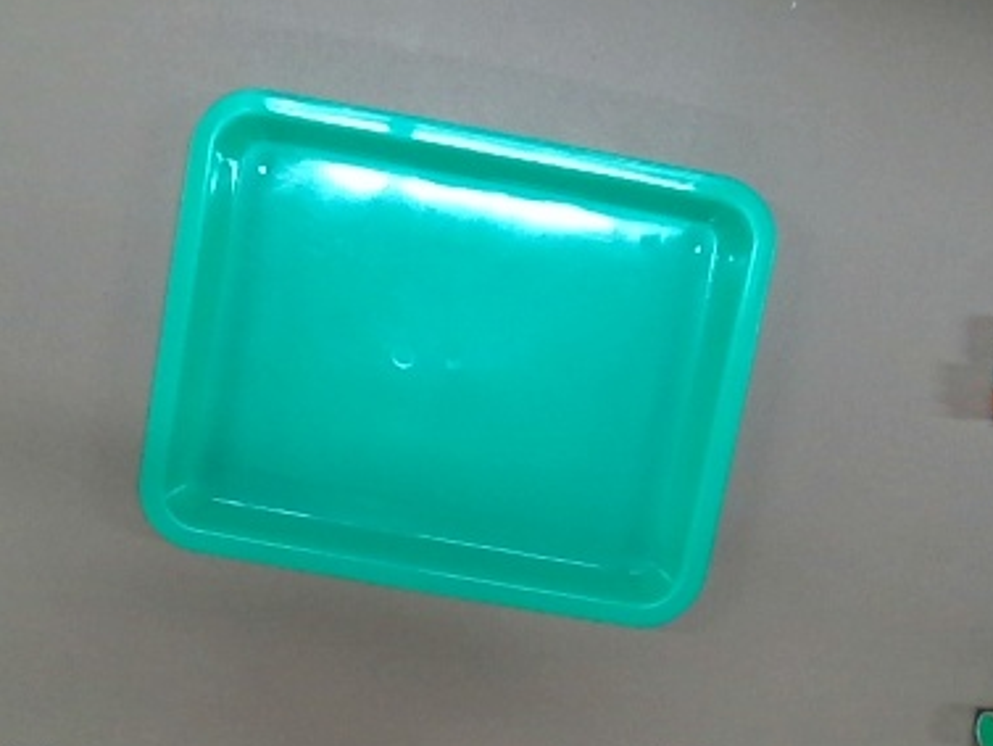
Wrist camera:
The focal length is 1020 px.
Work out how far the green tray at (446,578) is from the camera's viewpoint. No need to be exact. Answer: 59cm
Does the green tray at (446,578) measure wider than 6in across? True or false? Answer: True
